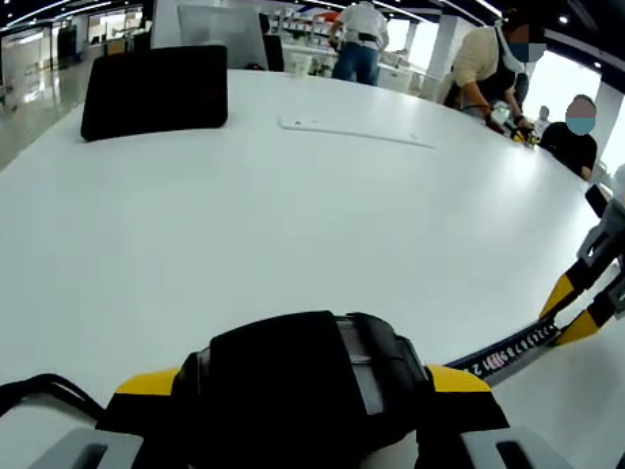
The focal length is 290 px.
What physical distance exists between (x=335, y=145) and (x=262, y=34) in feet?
3.374

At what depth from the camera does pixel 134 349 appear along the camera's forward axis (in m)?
0.129

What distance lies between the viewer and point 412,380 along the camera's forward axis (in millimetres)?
71

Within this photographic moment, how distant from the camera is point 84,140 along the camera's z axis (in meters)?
0.312

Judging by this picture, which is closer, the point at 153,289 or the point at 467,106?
the point at 153,289

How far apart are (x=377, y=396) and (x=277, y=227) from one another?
18.1 centimetres

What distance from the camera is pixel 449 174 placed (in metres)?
0.405

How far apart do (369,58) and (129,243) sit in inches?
103.98

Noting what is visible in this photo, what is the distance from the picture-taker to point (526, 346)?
0.540 feet

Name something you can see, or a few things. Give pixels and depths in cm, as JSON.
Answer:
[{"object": "tape measure", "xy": [290, 397], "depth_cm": 6.0}]

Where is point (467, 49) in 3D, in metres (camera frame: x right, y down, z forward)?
(0.725, -0.876, 0.999)

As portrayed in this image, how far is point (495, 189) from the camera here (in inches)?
16.12

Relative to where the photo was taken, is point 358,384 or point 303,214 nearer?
point 358,384

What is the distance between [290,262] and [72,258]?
17.3 cm

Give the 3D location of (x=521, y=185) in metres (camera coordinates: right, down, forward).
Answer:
(0.433, -0.105, 0.475)

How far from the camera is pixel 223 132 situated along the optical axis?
369 millimetres

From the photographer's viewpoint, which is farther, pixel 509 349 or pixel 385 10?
pixel 385 10

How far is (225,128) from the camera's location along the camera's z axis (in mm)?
384
